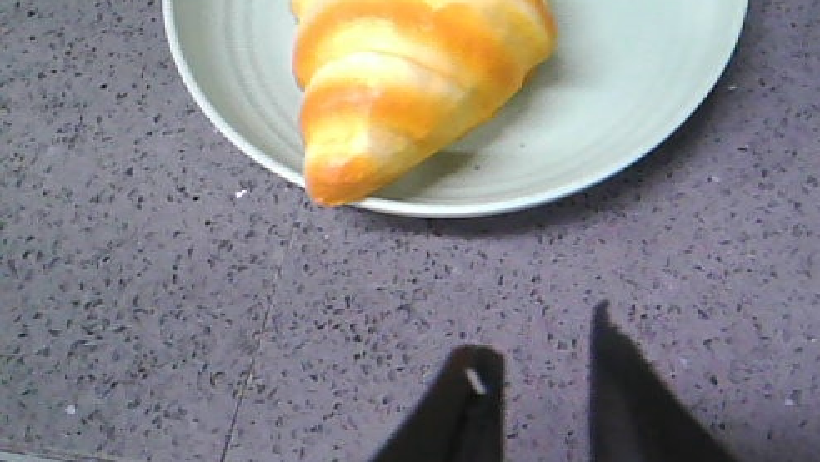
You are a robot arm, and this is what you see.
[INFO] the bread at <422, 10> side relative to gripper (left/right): Left
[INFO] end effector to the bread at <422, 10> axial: 5 inches
